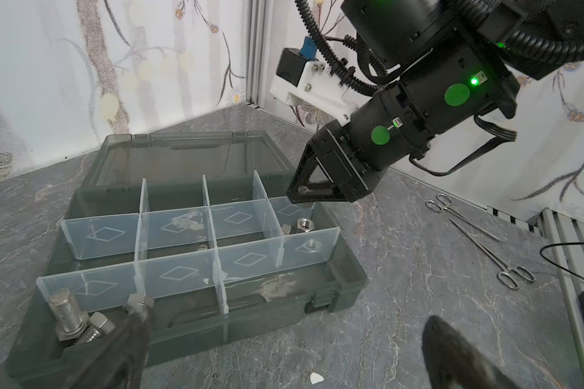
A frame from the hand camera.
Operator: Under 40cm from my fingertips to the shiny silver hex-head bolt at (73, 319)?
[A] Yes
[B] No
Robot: A
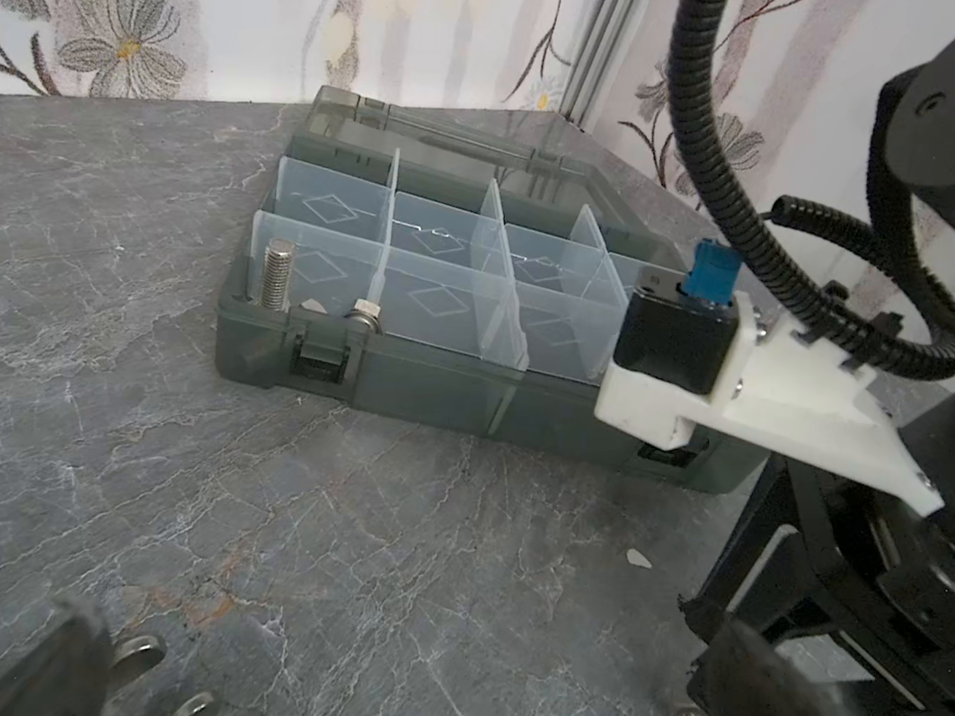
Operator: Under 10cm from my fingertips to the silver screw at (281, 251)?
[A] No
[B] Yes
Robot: A
